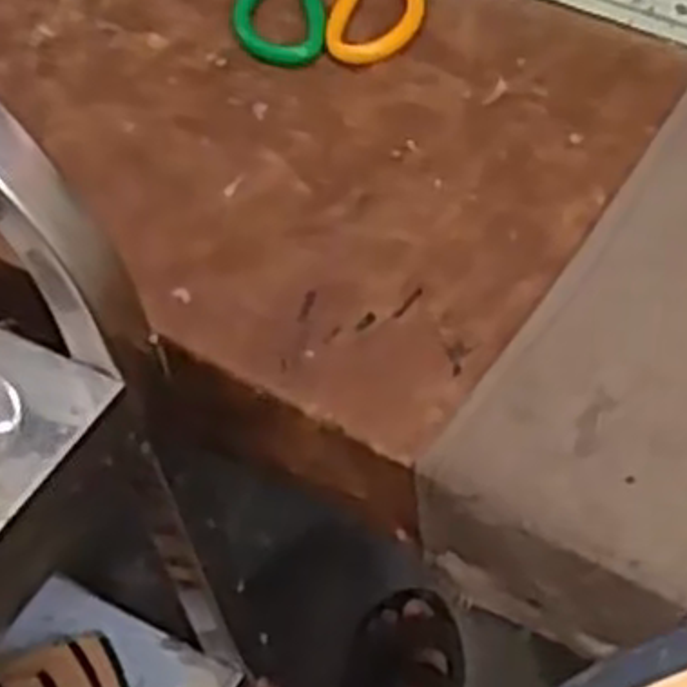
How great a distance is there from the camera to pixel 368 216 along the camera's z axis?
623mm

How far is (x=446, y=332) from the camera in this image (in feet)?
1.884

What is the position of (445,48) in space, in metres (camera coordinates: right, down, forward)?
(0.055, -0.160, 0.694)

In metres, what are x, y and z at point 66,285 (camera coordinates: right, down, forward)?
(-0.102, -0.022, 0.491)

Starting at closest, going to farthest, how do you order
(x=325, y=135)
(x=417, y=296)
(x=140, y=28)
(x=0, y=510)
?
(x=0, y=510)
(x=417, y=296)
(x=325, y=135)
(x=140, y=28)

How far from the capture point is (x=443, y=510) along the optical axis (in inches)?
21.39

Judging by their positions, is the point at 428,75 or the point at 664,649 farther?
the point at 428,75

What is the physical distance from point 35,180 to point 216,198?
0.165 metres

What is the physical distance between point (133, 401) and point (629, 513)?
20.6cm

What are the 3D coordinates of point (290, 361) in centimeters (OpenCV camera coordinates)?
(-2.3, 0.8, 57.7)

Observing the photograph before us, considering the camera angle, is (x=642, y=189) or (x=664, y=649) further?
(x=642, y=189)

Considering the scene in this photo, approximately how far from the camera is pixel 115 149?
2.187 feet

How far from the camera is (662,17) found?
679 mm

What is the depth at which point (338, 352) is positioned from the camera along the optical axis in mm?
576

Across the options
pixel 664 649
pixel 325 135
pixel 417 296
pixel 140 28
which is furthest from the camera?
pixel 140 28

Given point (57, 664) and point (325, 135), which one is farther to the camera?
point (57, 664)

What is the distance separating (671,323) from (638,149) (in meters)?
0.111

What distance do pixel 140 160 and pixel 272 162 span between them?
67mm

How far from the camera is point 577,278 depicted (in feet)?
1.915

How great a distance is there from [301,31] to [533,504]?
323mm

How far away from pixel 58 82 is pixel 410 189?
0.689ft

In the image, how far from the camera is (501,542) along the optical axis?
521 mm

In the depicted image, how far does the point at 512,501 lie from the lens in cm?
51.4
